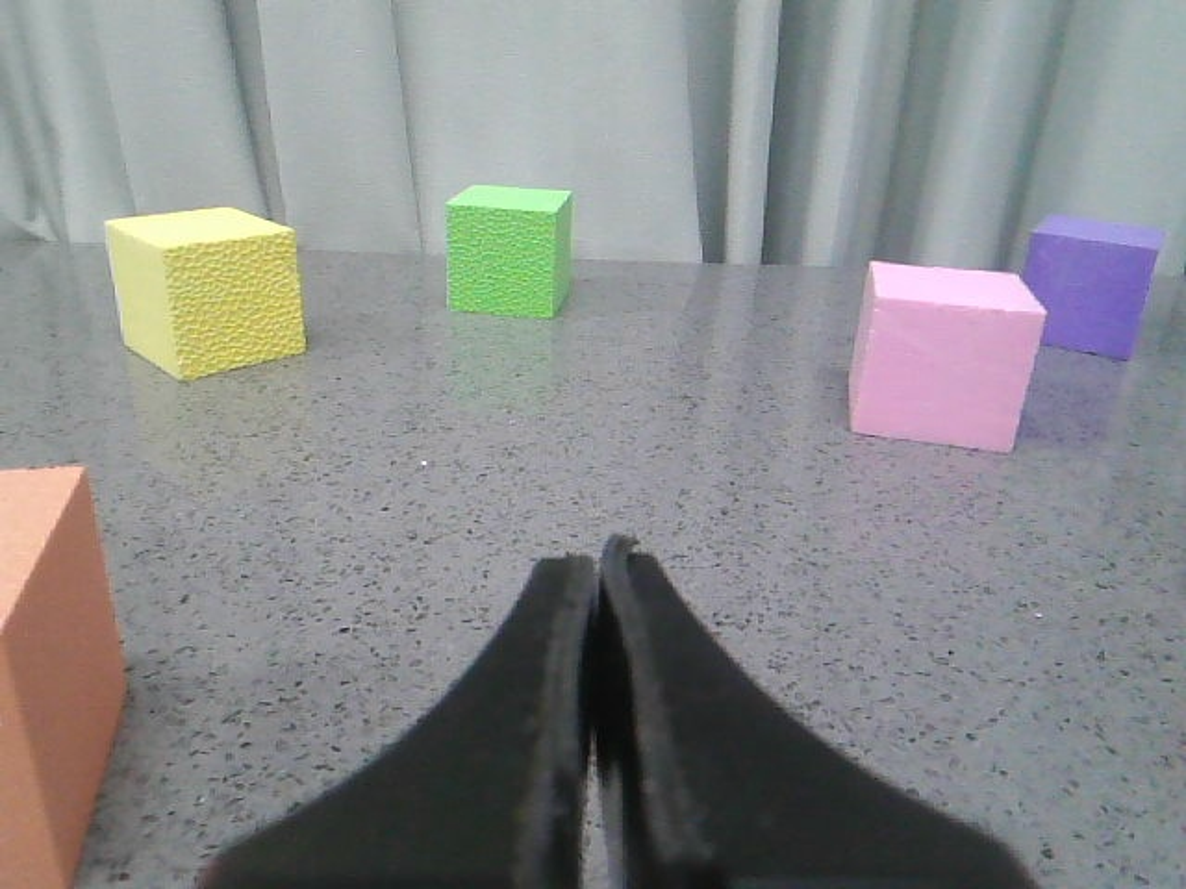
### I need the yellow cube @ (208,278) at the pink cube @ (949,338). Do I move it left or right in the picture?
Right

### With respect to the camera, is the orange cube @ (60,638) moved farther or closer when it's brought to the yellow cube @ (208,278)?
Farther

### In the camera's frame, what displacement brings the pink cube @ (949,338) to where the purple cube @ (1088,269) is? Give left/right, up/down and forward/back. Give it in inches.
4.7 in to the right, 1.7 in up, 4.7 in forward

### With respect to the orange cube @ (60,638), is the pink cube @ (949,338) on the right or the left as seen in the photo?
Right

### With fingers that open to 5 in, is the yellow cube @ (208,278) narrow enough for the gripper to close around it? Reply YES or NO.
YES

